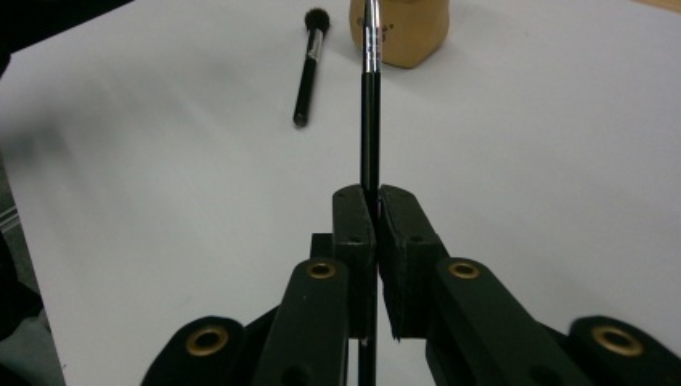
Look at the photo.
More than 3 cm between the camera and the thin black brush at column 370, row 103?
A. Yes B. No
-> A. Yes
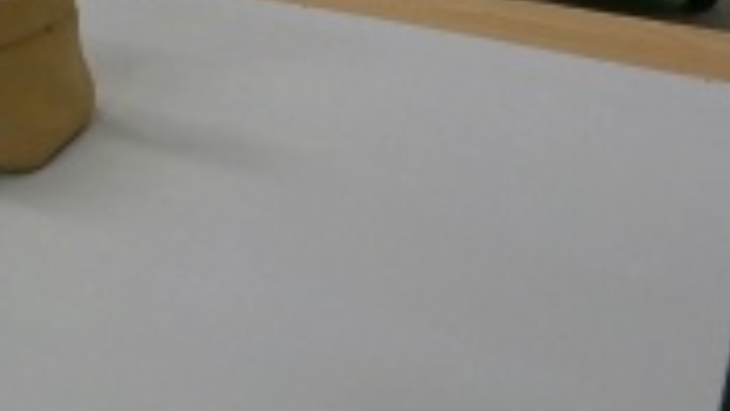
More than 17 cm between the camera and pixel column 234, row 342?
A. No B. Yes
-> B. Yes
